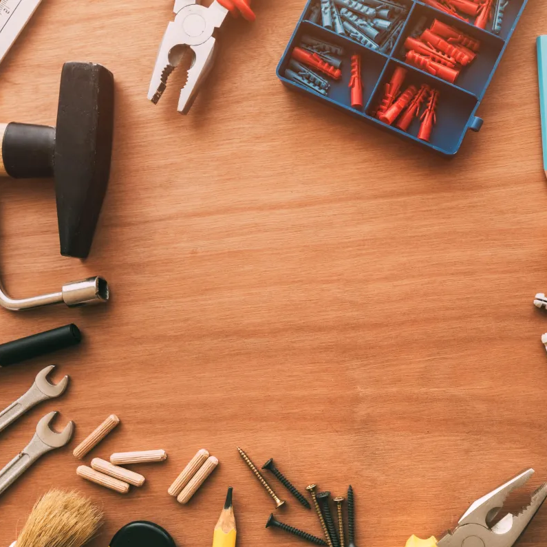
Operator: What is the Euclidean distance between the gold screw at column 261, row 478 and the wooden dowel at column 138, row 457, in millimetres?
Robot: 72 mm
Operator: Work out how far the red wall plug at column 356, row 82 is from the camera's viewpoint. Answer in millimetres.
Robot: 396 mm
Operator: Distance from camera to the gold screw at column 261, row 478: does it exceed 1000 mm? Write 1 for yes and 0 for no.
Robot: 0
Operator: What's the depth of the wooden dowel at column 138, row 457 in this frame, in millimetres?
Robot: 401 mm
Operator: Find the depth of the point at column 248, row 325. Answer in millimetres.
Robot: 406 mm
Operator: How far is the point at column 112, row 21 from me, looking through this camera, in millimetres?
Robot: 418 mm
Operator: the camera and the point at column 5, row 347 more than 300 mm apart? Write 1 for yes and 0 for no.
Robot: 1
